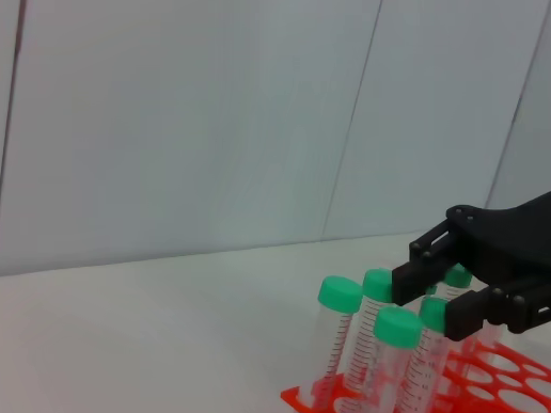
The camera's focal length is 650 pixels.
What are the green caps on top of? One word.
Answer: Tubes
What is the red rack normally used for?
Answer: Holding tubes upright
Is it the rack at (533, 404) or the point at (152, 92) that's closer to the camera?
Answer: The rack at (533, 404)
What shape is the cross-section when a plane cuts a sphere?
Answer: The cross-section is always a circle.
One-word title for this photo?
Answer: Tubes
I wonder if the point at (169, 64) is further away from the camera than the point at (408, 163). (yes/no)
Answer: No
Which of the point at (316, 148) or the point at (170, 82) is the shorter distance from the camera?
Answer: The point at (170, 82)
